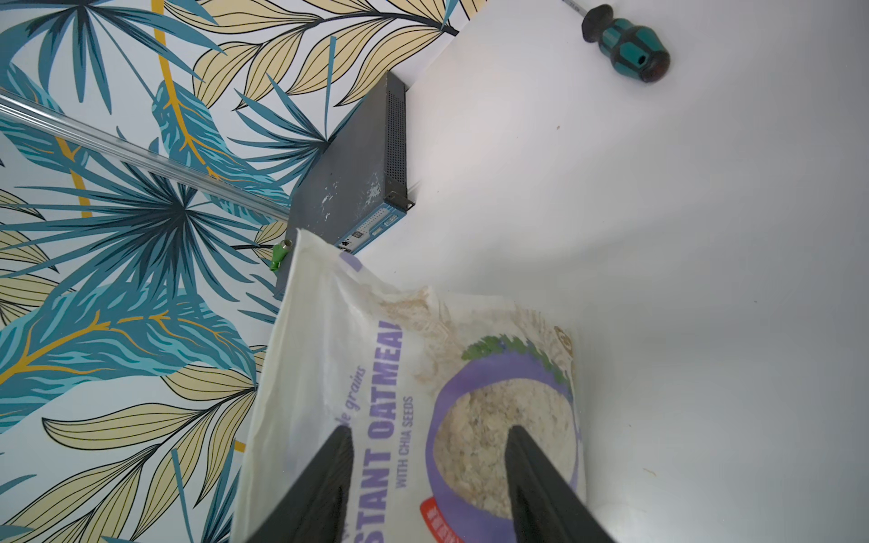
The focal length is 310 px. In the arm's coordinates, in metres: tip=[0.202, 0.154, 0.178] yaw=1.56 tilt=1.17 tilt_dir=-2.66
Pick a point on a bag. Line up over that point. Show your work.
Bag: at (445, 408)
Spot straight below the gripper: (624, 441)
Offset right in the picture ≈ -0.030 m
Offset up in the picture ≈ 0.013 m
Picture right, in the arm's axes = (cos(yaw), sin(yaw)) = (cos(1.56), sin(1.56)) = (0.011, 1.000)
Picture up, in the arm's axes = (-sin(yaw), cos(yaw)) = (-1.000, 0.011)
Move = offset right × picture right + offset up × picture up = -0.030 × (0.011, 1.000) + 0.013 × (-1.000, 0.011) = (-0.013, -0.030) m
Goal = tip + move = (0.202, 0.154) + (-0.013, -0.030) = (0.189, 0.124) m
Distance to move = √((-0.013)² + (-0.030)²) = 0.033 m
Already lined up (within 0.02 m)? 0.033 ≥ 0.02, so no
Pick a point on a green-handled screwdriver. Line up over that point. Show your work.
Green-handled screwdriver: at (632, 46)
Spot straight below the gripper: (624, 441)
Offset right in the picture ≈ 0.083 m
Offset up in the picture ≈ 0.249 m
Picture right, in the arm's axes = (cos(yaw), sin(yaw)) = (cos(1.56), sin(1.56)) = (0.011, 1.000)
Picture up, in the arm's axes = (-sin(yaw), cos(yaw)) = (-1.000, 0.011)
Move = offset right × picture right + offset up × picture up = 0.083 × (0.011, 1.000) + 0.249 × (-1.000, 0.011) = (-0.248, 0.086) m
Goal = tip + move = (0.202, 0.154) + (-0.248, 0.086) = (-0.046, 0.240) m
Distance to move = √((-0.248)² + 0.086²) = 0.262 m
Already lined up (within 0.02 m)? 0.262 ≥ 0.02, so no
